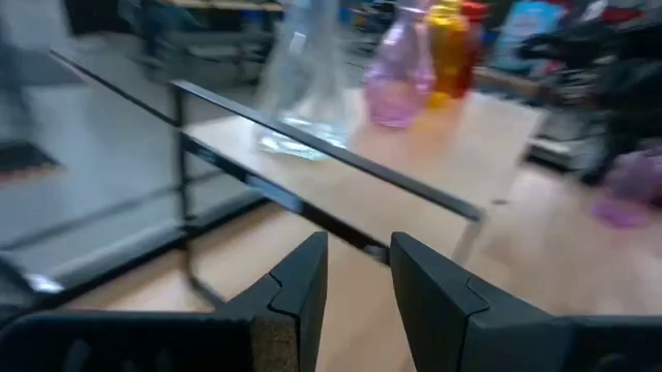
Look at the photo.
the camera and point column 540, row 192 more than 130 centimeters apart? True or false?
false
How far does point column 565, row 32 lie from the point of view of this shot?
153.6 centimeters
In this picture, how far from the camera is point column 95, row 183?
180.9 centimeters
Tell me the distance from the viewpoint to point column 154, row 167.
202.8 centimeters
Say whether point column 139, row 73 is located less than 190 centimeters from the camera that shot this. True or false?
false
